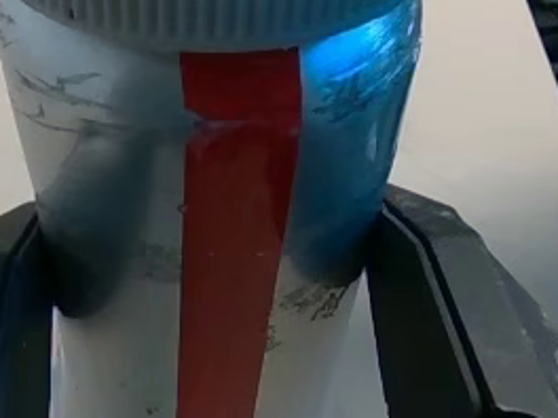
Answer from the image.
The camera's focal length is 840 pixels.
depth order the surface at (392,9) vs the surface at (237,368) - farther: surface at (237,368)
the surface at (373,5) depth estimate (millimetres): 81
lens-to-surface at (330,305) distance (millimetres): 117
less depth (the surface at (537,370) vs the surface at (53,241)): surface at (537,370)
